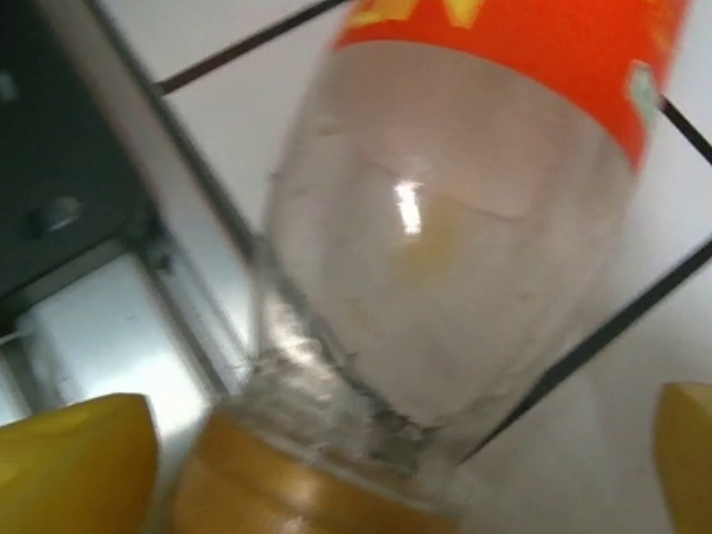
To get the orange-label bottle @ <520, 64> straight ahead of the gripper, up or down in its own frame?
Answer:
Up
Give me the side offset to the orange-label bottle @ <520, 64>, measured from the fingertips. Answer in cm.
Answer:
Right 1.6 cm
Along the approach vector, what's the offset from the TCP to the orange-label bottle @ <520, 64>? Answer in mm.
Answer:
19 mm
